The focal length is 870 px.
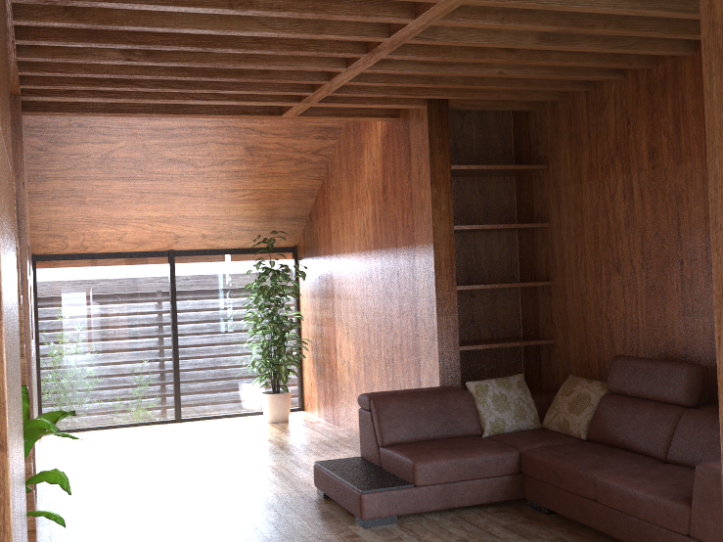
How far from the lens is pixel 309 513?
4.62m

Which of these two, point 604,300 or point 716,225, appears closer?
point 716,225

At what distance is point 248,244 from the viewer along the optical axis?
26.2 ft

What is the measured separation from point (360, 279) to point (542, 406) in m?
1.88

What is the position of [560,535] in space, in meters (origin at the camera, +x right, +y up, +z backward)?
(0.92, -1.23, -4.09)

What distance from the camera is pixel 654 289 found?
4778 millimetres

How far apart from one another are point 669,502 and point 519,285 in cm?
223

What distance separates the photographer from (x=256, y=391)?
26.4 ft

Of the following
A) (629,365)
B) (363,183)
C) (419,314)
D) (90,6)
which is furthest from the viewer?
(363,183)

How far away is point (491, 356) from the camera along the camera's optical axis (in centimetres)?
599

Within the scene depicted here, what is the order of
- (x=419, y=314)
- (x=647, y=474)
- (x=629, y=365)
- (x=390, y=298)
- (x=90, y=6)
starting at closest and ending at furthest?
(x=90, y=6)
(x=647, y=474)
(x=629, y=365)
(x=419, y=314)
(x=390, y=298)

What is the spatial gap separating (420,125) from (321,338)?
2686 millimetres

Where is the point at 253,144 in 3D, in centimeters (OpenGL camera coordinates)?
(-85, 99, -678)

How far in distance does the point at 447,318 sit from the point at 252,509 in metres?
1.66

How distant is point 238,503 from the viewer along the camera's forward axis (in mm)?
4873

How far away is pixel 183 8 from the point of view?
3253 millimetres

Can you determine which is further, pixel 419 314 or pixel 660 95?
pixel 419 314

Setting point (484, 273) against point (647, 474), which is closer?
point (647, 474)

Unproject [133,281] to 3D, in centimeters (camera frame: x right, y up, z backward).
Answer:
(-204, -9, -768)

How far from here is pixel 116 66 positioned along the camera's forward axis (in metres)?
4.23

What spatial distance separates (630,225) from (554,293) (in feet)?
2.90

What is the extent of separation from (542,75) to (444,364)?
71.8 inches

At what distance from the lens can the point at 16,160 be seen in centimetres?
454
